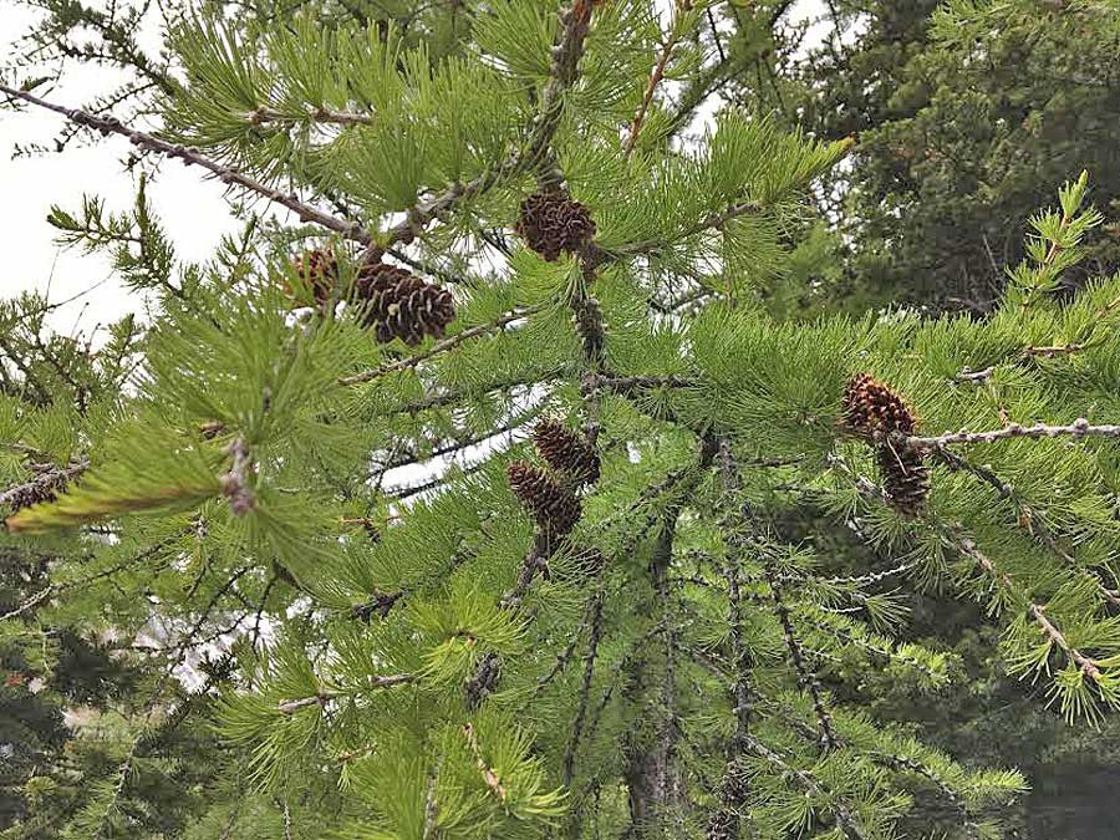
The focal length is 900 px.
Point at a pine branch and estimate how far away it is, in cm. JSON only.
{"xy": [991, 573], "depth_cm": 30.0}
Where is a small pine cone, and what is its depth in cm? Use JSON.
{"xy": [402, 304], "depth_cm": 26.2}
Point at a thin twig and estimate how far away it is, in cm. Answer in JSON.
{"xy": [443, 346], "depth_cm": 31.2}
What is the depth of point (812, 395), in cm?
28.6
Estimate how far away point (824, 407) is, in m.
0.288
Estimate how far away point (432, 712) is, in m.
0.248
